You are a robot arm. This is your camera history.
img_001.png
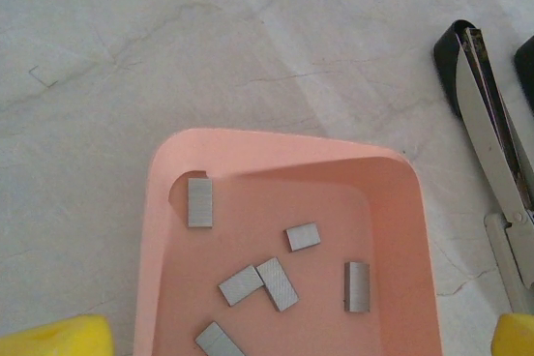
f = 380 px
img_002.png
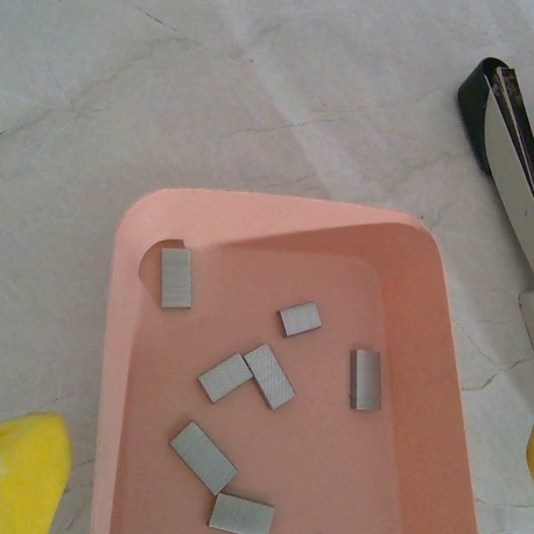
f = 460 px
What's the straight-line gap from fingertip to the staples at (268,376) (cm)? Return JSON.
{"value_cm": 10.3}
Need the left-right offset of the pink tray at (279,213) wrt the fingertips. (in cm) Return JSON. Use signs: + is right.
{"right_cm": -0.7}
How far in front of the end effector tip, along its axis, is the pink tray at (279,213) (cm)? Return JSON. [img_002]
{"value_cm": 10.8}
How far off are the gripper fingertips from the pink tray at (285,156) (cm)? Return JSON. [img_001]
{"value_cm": 11.4}
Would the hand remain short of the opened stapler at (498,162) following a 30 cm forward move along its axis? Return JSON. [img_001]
{"value": false}
